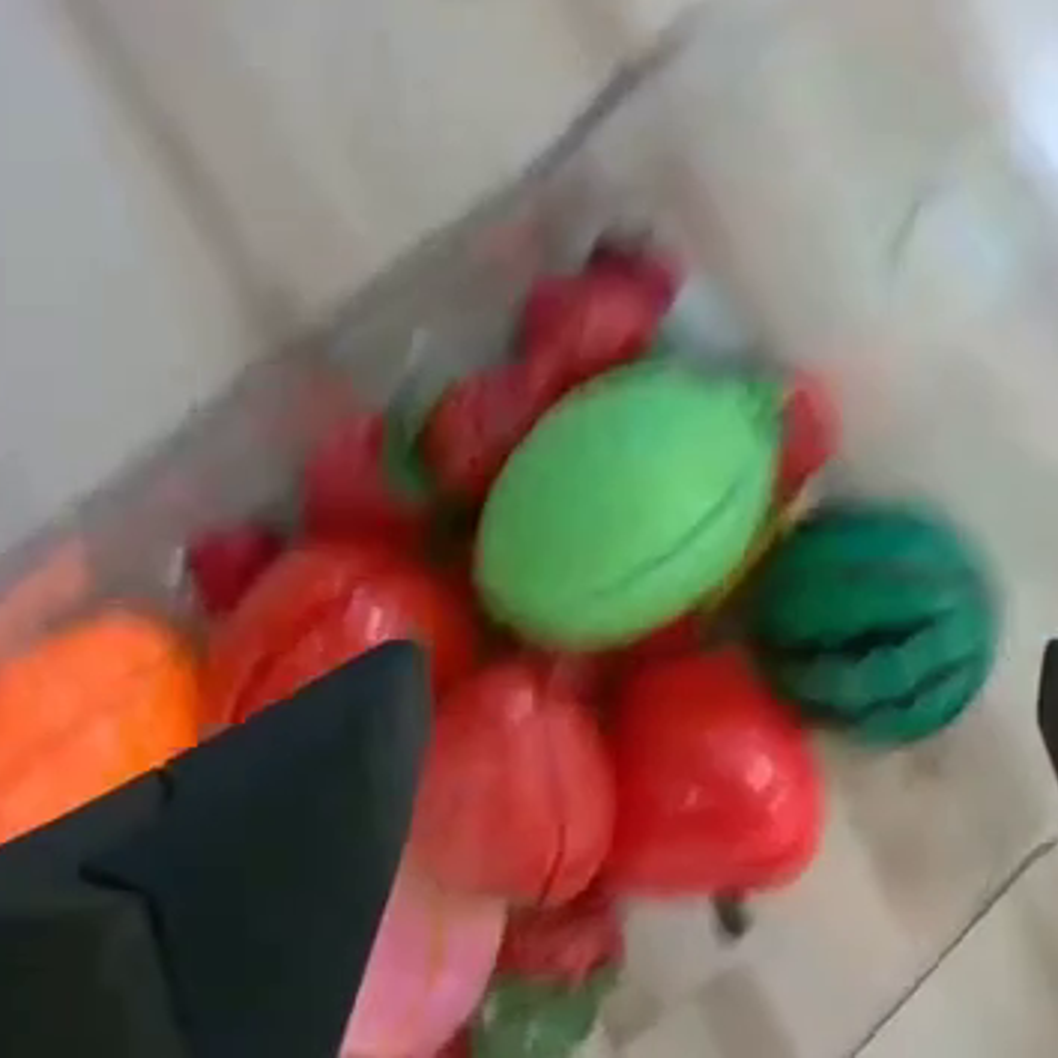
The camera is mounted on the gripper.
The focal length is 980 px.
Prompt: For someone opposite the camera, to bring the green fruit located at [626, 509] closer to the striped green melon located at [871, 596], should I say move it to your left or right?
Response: left

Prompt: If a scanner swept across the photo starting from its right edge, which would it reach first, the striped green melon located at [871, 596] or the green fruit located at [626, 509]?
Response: the striped green melon

